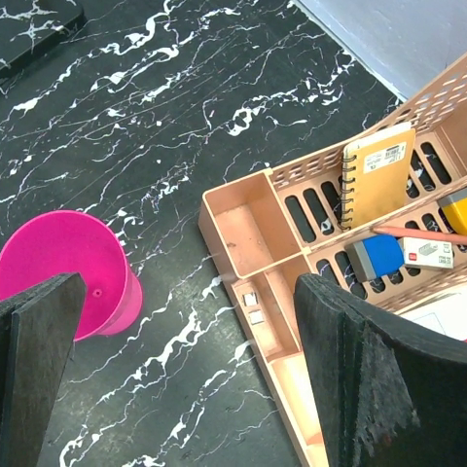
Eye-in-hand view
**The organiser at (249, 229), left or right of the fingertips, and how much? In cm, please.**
Should be 5.9 centimeters right.

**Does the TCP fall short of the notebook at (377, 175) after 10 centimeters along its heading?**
yes

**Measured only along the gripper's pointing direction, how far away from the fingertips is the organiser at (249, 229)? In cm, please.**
19.4 centimeters from the fingertips.

